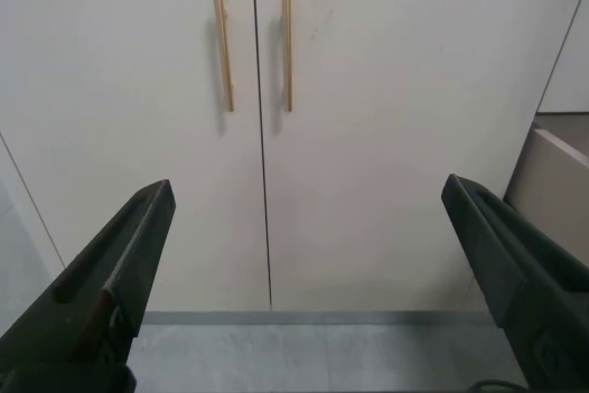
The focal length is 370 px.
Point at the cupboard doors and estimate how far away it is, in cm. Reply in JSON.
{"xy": [374, 134], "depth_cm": 54.8}
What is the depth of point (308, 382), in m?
0.750
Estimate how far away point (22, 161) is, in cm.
56.4
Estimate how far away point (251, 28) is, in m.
0.463
